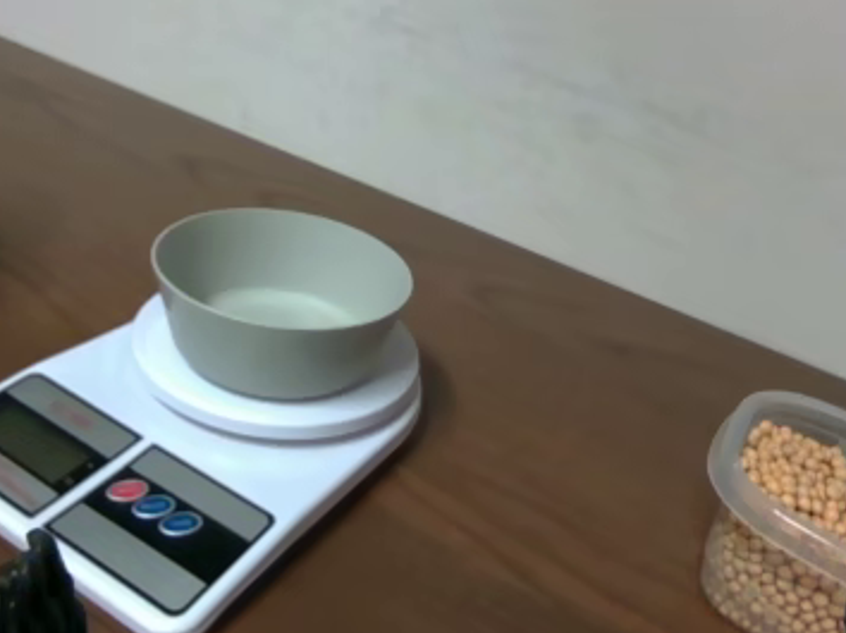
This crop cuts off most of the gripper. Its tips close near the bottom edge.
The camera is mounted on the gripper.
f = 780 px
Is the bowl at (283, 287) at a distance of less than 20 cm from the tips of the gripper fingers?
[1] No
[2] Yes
1

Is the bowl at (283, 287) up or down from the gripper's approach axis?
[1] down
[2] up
1

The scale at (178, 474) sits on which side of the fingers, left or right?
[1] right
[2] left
2

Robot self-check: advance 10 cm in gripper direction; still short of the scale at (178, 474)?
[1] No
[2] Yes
2

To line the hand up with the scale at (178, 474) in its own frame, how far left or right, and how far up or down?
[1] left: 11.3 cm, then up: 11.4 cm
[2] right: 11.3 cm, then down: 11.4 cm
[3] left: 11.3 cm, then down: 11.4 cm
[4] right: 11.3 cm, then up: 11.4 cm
3

